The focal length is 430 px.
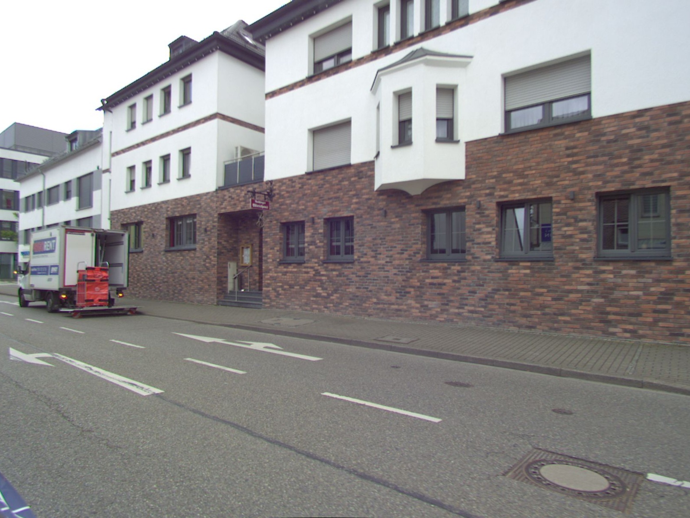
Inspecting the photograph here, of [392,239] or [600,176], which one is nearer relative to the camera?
[600,176]

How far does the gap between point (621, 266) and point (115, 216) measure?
2166cm

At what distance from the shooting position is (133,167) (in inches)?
826

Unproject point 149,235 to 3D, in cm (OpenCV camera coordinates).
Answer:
(-892, -103, 1930)

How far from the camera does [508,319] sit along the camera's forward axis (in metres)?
9.52

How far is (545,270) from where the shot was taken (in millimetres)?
9088

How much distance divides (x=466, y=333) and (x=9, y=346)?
9.05 meters

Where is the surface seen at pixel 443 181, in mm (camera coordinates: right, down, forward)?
(2354, -1808, 10454)

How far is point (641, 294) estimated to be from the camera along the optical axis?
8072mm

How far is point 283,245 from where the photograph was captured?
14.2 metres

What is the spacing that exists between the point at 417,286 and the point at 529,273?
267 centimetres

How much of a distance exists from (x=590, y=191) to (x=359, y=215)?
5613mm

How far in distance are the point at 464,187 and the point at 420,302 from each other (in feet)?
9.49

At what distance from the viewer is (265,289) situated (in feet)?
53.6

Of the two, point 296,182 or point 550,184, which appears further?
point 296,182

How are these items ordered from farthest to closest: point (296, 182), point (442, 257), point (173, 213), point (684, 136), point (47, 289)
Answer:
1. point (173, 213)
2. point (47, 289)
3. point (296, 182)
4. point (442, 257)
5. point (684, 136)

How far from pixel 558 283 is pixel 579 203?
1585mm

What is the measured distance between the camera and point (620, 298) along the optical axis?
8280 millimetres

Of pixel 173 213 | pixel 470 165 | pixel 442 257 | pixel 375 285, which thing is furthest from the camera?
pixel 173 213

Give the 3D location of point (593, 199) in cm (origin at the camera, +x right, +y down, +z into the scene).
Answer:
(484, -112, 860)

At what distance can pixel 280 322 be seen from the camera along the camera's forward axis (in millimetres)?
11658

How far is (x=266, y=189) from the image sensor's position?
14.5 metres

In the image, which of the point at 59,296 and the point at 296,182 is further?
the point at 59,296
